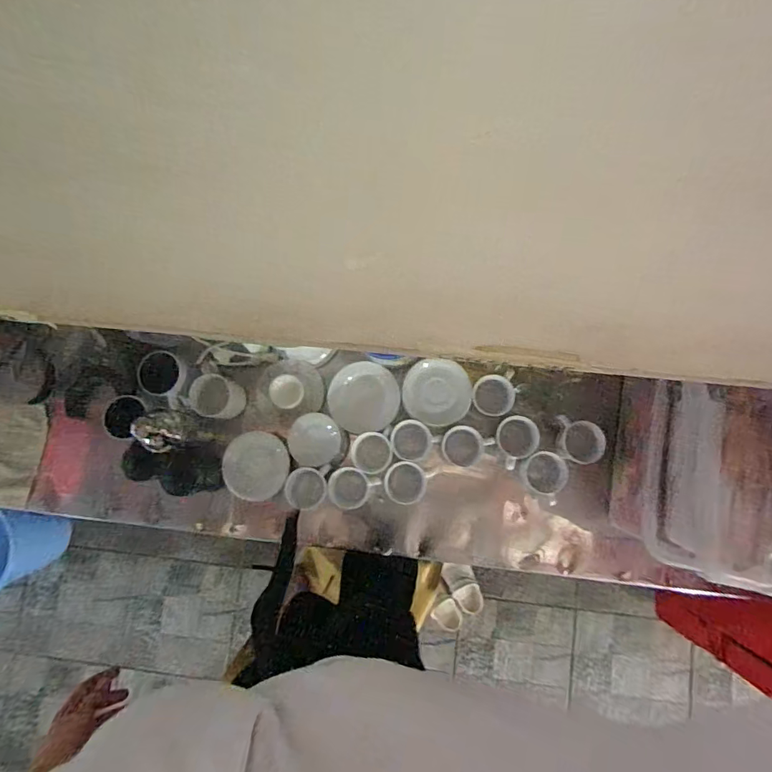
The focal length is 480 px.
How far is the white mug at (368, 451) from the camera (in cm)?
103.0
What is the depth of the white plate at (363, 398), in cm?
104.5
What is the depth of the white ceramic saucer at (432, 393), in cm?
99.6
